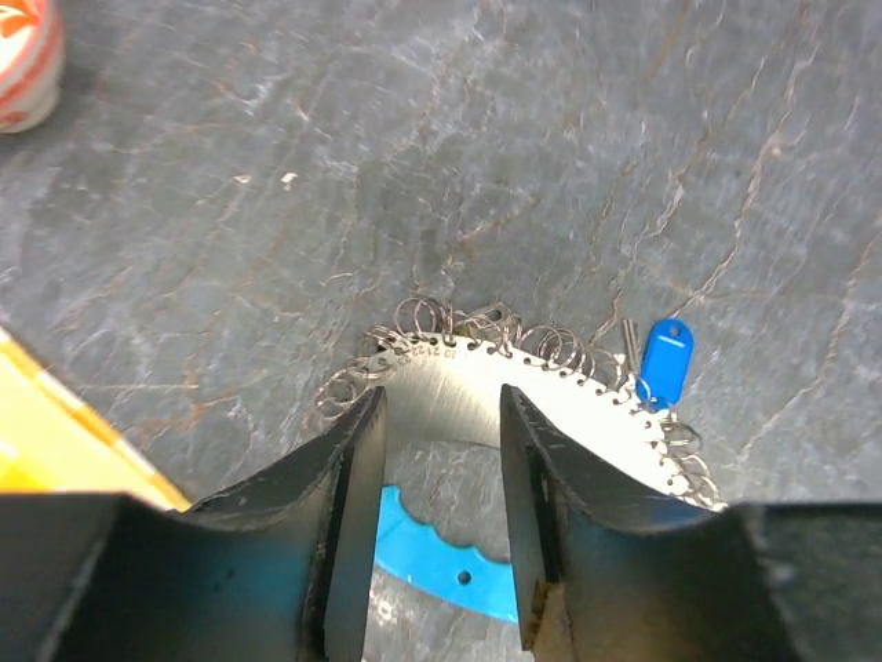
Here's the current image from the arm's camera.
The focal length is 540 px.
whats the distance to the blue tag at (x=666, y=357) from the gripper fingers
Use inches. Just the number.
7
